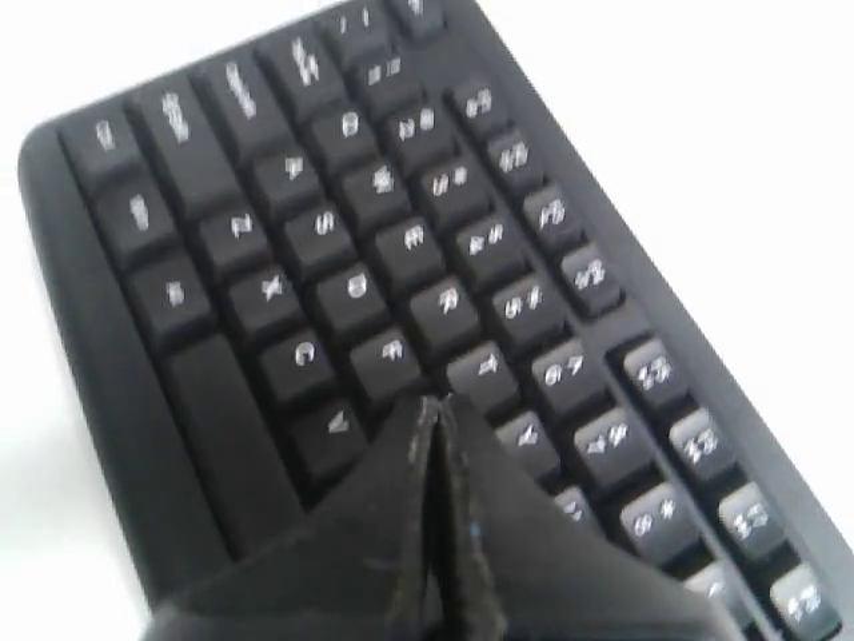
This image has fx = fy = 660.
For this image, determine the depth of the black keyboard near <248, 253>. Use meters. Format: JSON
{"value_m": 0.17}
